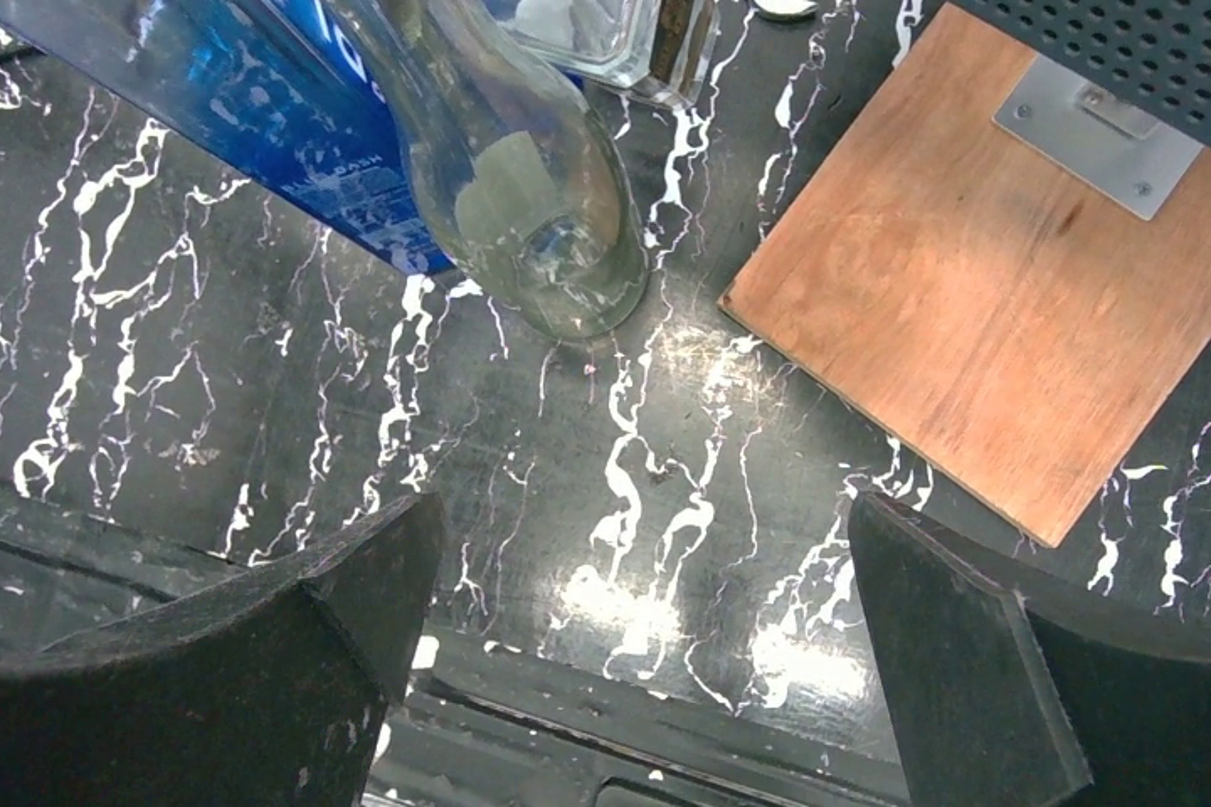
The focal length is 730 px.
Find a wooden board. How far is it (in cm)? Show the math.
Location: (1001, 311)
Edges: (847, 133), (1180, 379)
Span in the image = sqrt((1180 - 847)^2 + (379 - 133)^2) = 414 px
Actual span: about 21.9 cm
Distance from the camera = focal length * actual span / span in the image = 730 * 21.9 / 414 = 38.6 cm
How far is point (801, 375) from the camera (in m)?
0.406
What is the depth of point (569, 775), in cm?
40.1
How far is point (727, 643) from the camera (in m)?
0.399
